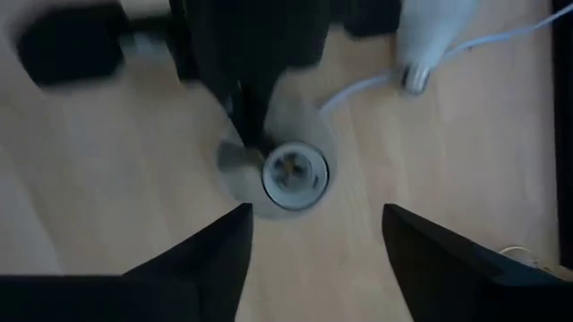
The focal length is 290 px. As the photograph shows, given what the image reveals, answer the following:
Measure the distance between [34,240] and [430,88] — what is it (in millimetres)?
370

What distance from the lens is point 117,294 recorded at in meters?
0.035

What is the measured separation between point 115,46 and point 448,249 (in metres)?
0.168

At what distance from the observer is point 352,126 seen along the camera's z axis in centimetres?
26.7

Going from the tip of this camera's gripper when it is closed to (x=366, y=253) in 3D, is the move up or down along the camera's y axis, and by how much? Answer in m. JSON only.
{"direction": "down", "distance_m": 0.073}

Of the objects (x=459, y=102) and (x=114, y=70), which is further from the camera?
(x=459, y=102)

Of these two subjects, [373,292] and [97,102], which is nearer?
[97,102]

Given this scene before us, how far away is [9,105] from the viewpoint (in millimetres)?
217

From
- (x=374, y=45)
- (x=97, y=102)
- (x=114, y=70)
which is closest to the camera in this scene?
(x=114, y=70)

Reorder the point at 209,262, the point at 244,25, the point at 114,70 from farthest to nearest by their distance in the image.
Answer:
1. the point at 114,70
2. the point at 244,25
3. the point at 209,262

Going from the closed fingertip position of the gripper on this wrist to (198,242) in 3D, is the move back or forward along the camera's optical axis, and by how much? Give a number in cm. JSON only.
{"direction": "back", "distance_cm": 3.8}

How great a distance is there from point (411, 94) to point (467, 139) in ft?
0.256

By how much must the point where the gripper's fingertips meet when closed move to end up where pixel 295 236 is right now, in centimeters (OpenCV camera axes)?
(-0.5, 5.2, 16.3)

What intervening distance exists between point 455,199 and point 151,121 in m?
0.299

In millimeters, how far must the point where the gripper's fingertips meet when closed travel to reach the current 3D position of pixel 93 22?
138

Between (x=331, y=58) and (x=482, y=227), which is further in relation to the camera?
(x=482, y=227)

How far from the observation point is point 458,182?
29.4 centimetres

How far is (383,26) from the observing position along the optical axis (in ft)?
0.564

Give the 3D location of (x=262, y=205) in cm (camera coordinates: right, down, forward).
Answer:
(-2.4, 4.0, 26.3)

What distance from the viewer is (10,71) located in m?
0.214

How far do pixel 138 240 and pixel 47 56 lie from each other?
0.163 m

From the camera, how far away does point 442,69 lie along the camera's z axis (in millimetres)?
275

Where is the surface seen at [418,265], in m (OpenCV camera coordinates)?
(0.035, 0.028, 0.079)

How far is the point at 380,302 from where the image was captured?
0.966 ft

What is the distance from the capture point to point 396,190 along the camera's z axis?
0.283 m

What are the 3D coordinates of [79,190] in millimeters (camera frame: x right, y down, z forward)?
(-171, 23, 234)

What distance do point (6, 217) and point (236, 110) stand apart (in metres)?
0.207
